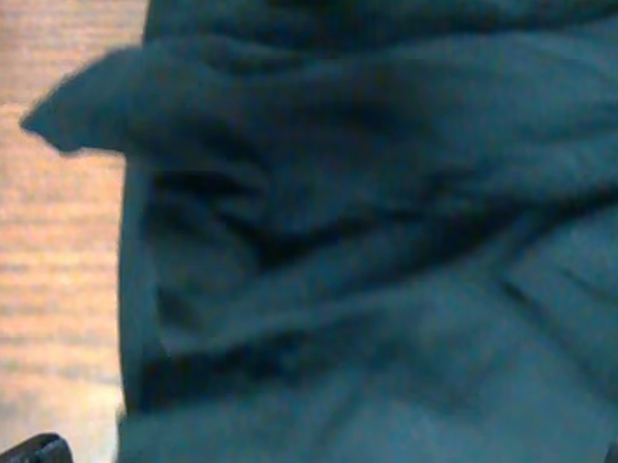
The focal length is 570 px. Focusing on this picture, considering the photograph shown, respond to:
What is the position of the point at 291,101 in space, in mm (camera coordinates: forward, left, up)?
(269, 8, 60)

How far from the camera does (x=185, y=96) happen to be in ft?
0.869

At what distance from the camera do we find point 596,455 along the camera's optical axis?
0.811 feet

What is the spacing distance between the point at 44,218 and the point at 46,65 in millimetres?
73

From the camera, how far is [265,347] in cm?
25.1

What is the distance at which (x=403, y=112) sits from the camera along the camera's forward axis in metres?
0.273

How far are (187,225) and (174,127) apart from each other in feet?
0.148

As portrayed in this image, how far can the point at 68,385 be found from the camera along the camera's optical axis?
0.833 feet

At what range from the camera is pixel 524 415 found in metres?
0.248

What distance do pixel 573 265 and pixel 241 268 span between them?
156 millimetres

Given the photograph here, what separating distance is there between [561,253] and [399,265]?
7.8 centimetres

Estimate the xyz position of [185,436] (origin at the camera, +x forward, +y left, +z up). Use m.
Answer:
(0.236, 0.052, -0.086)

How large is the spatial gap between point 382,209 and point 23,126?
163 millimetres

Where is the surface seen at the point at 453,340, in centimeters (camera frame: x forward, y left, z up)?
(25.3, -6.6, -5.0)

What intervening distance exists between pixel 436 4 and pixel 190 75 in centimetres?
12.5

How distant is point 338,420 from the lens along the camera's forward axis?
9.49 inches

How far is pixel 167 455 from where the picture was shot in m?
0.235

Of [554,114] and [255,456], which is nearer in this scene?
[255,456]

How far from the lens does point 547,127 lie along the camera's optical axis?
27.5 centimetres

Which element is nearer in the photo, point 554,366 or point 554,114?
point 554,366

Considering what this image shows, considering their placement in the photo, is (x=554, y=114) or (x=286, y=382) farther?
(x=554, y=114)
